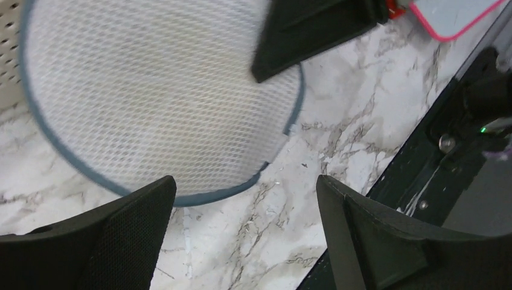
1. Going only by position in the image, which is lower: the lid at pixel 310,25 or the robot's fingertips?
The robot's fingertips.
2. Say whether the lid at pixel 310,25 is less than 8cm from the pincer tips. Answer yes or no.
No.
